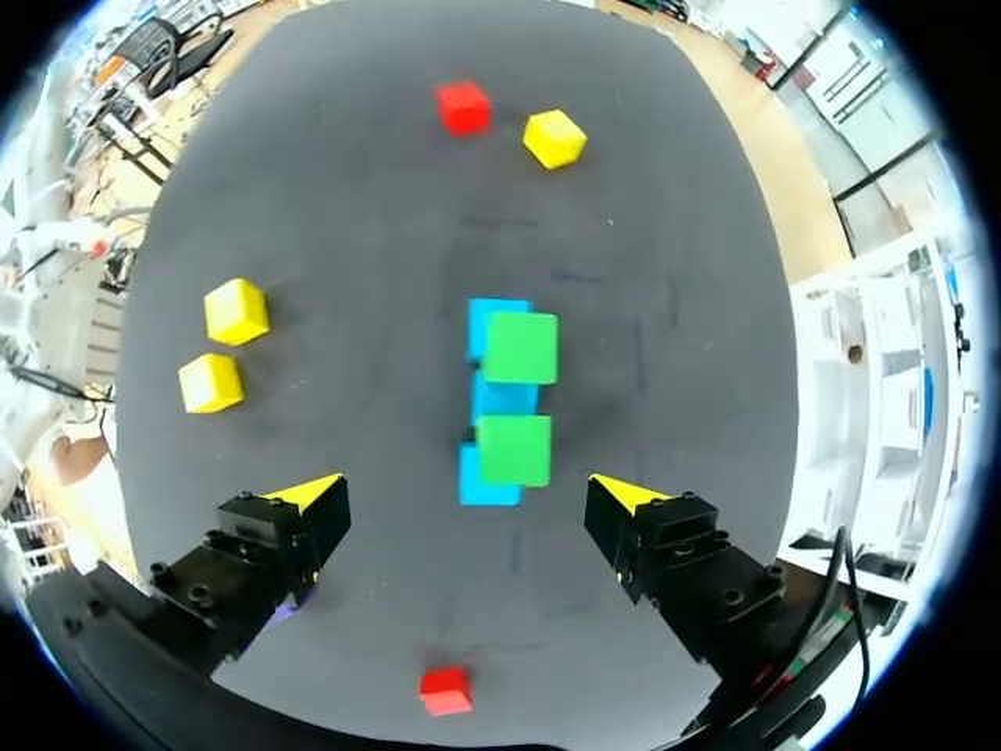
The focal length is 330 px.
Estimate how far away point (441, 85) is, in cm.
21.9
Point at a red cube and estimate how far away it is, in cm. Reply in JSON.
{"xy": [463, 105], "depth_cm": 18.4}
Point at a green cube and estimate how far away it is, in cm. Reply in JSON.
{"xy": [512, 441], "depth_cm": 13.5}
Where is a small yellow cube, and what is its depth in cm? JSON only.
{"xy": [210, 379], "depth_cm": 15.3}
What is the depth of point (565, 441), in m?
0.195
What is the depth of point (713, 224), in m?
0.222
